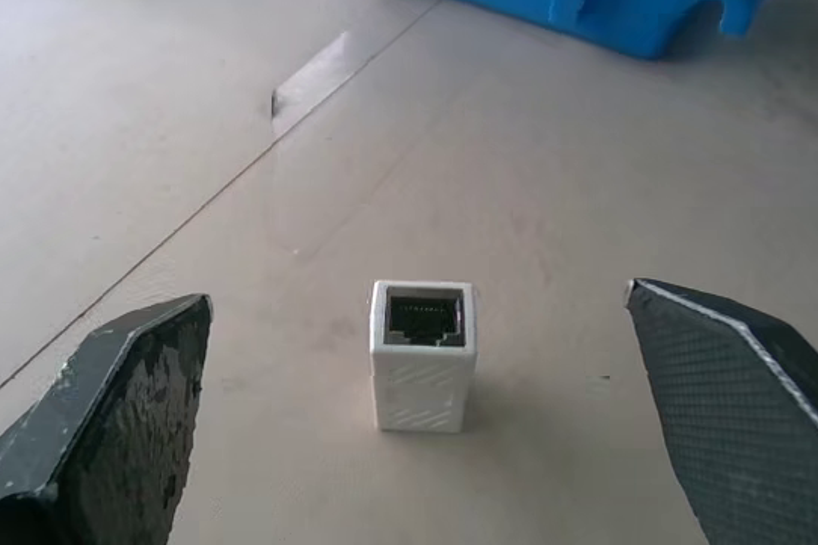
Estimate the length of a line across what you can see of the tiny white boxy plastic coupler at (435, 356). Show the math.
Physical size: about 2.0 cm
Endpoints: (370, 356), (476, 356)
Size in pixels = 476 - 370 = 106 px
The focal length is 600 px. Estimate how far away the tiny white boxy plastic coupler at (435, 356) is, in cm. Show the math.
Depth = focal length * physical size / size in pixels = 600 * 2.0 / 106 = 11.3 cm
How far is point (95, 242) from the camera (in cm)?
19.3
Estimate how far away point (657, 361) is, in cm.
9.3
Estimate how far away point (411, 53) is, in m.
0.243
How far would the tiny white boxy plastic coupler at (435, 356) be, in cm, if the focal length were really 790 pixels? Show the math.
Depth = focal length * physical size / size in pixels = 790 * 2.0 / 106 = 14.9 cm
